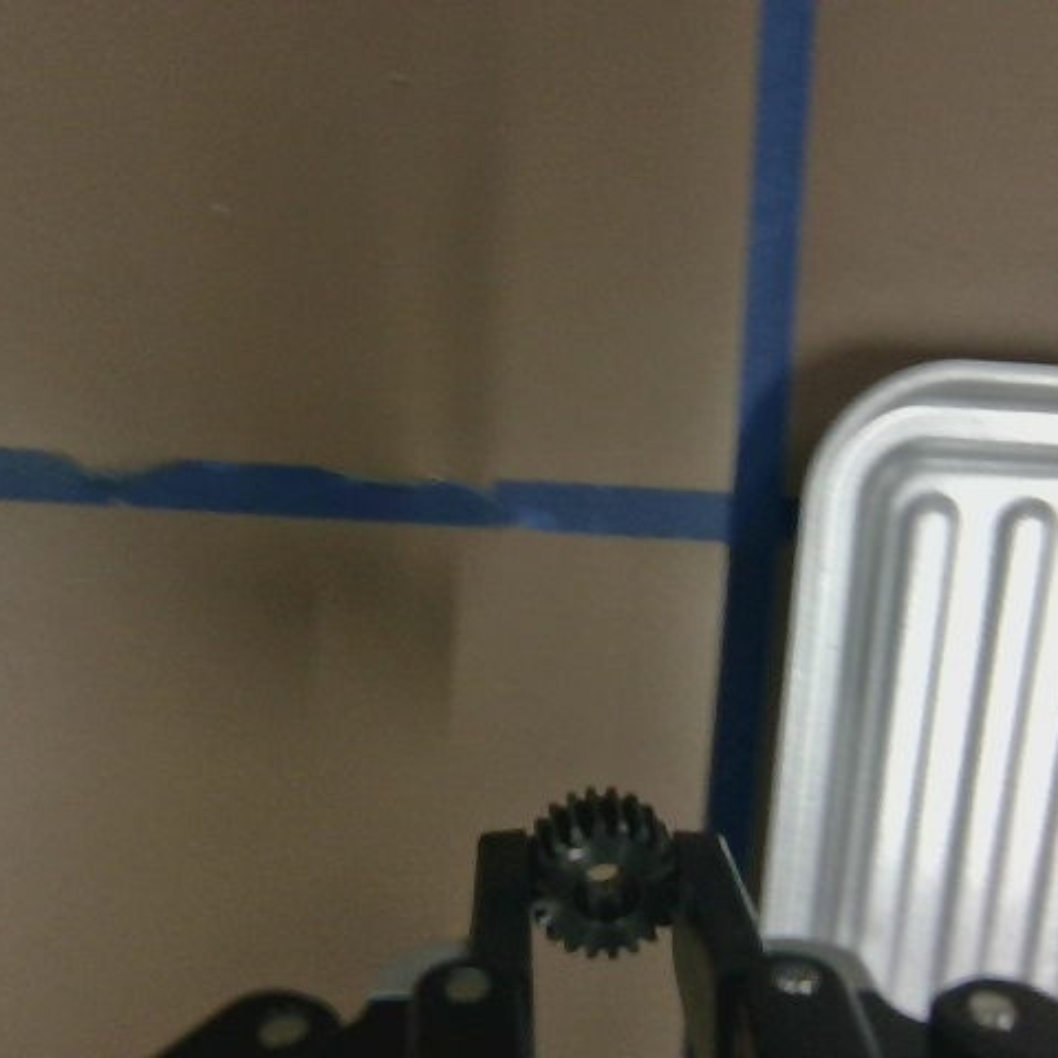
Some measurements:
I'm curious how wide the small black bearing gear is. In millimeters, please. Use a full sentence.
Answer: A grasp on the small black bearing gear requires a jaw opening of about 20 millimetres.
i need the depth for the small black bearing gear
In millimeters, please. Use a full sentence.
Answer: By my estimate, the small black bearing gear is 145 millimetres from the camera.
